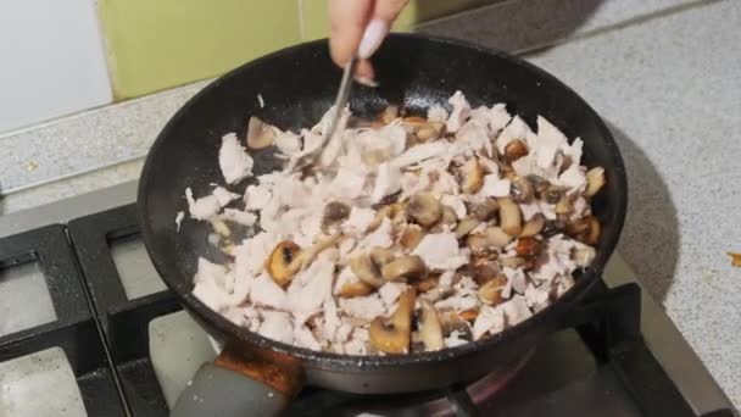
**Question:** How much is the width of the white chicken meat piece at (311, 287) (cm)?
**Answer:** 2.0

**Question:** how wide the sliced mushroom at (394, 327) is (cm)?
**Answer:** 2.2

**Question:** What's the end-to-end length of the frying pan rim (cm)?
**Answer:** 24.5

**Question:** How far is the frying pan rim from me, looking through this camera (cm)?
**Answer:** 78.4

